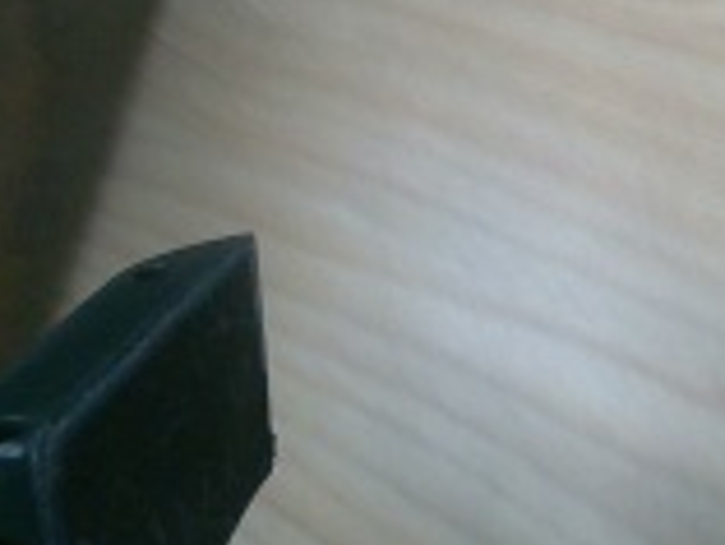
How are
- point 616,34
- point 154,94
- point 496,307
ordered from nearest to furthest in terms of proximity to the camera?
point 496,307 → point 616,34 → point 154,94

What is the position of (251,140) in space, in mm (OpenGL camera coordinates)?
(-22, 28, -223)

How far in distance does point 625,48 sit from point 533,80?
0.022 meters

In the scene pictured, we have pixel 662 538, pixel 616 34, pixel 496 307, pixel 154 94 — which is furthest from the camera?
pixel 154 94

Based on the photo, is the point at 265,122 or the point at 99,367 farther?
the point at 265,122

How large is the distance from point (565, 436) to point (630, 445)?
0.037 ft

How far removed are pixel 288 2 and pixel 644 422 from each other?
0.445 feet

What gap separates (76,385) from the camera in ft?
0.243

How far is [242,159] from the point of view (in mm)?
221

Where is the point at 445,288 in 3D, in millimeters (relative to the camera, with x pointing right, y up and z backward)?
(16, -3, -192)

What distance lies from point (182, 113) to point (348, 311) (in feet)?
0.222

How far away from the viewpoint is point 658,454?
16.4 centimetres

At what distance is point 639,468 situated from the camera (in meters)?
0.163

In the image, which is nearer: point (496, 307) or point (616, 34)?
point (496, 307)

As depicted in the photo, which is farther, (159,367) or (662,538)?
(662,538)

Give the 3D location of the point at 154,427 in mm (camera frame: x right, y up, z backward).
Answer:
(-15, -11, -80)

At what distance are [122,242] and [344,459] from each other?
7.0 cm

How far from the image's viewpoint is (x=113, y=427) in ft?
0.244

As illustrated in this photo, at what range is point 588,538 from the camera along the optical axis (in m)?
0.160

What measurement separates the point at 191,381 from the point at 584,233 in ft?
0.396

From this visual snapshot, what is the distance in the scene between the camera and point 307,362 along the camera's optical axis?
190 millimetres

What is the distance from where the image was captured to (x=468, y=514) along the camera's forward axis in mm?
167

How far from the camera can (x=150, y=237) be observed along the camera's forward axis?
0.214 m
